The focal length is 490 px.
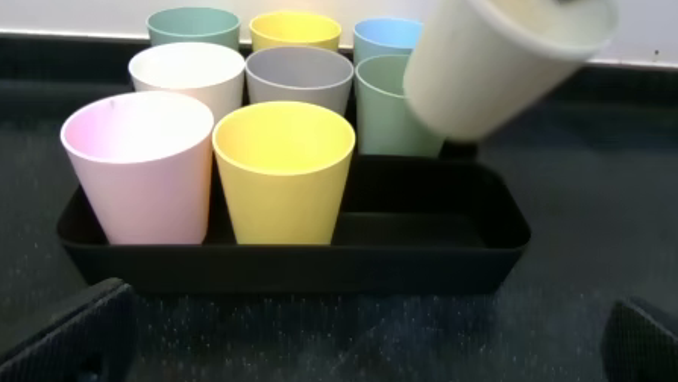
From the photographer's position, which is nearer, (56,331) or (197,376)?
(56,331)

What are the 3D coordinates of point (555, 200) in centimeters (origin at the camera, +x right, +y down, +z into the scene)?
(17.0, 0.8, 38.3)

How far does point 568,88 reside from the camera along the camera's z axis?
1.673 feet

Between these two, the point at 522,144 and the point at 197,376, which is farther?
the point at 522,144

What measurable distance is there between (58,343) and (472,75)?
184mm

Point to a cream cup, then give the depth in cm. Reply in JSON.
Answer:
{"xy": [507, 38], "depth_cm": 18.9}

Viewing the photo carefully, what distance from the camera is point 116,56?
0.457 metres

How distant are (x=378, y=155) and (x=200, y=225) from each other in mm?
128

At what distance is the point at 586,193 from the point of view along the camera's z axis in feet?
1.294

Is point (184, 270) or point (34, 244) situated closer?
point (184, 270)

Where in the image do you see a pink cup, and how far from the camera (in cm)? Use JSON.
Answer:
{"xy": [141, 167], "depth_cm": 23.7}

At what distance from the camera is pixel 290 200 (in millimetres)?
245

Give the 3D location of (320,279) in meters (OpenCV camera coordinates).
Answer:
(-0.010, 0.049, 0.278)

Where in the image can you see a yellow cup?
[282,167]

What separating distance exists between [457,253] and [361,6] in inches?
11.19

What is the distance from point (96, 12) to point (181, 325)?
0.330 metres

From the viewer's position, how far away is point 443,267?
274 millimetres

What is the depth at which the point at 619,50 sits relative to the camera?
50.1cm

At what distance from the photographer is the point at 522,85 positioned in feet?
0.682

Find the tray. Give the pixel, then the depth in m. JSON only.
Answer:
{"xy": [323, 266], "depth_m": 0.270}

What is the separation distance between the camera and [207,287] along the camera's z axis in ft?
0.909
